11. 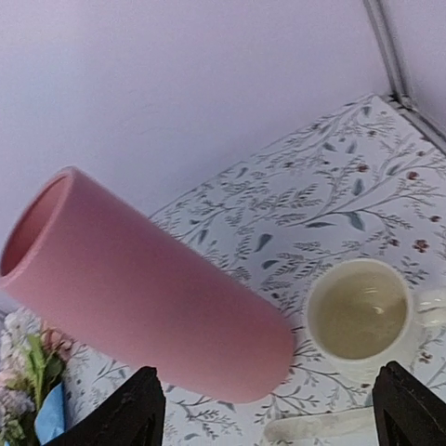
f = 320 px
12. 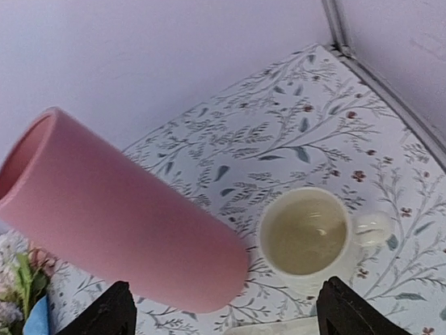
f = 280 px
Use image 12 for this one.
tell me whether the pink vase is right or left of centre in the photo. left
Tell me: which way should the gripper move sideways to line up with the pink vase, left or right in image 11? left
